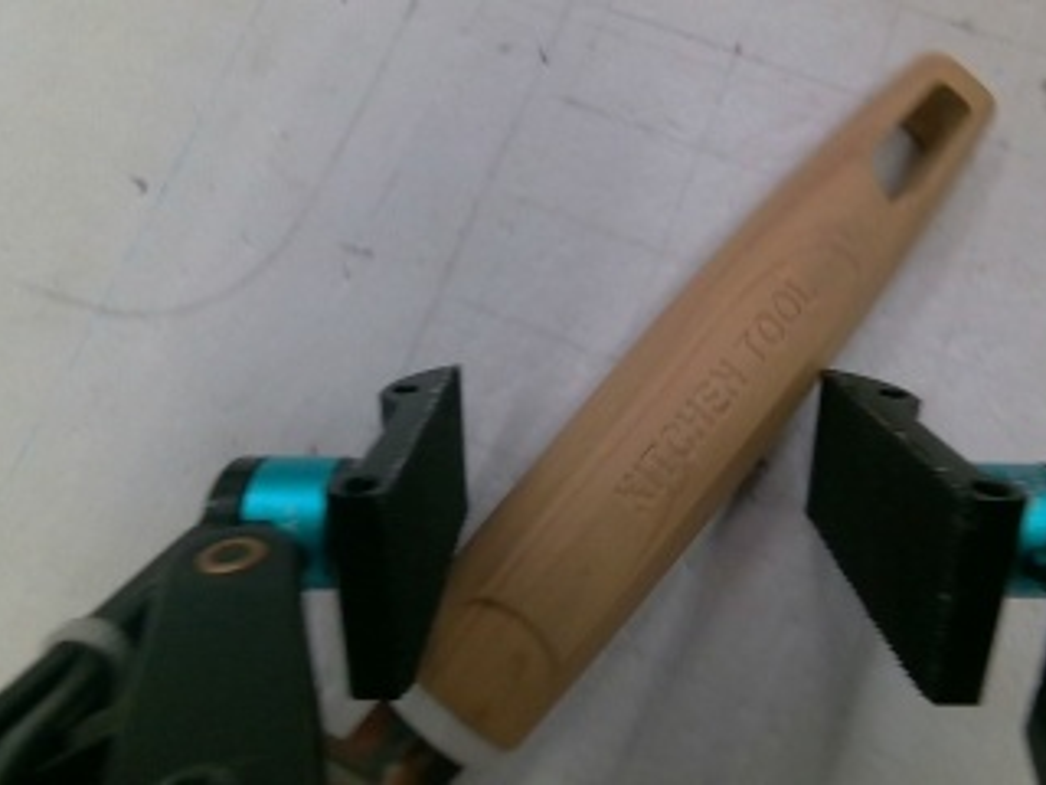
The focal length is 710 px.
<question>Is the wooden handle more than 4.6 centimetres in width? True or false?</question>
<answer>false</answer>
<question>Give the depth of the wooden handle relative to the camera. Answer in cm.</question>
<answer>8 centimetres</answer>
